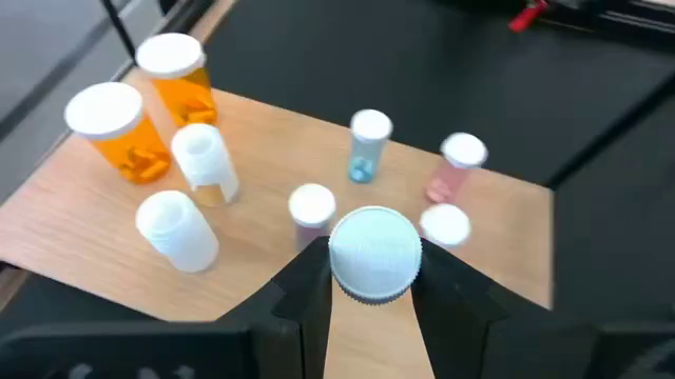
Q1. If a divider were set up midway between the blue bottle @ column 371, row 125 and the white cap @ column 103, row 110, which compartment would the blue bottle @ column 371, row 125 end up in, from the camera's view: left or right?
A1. right

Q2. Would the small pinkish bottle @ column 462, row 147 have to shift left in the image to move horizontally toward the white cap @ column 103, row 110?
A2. yes

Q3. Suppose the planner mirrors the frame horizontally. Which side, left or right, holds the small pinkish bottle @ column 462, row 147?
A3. left

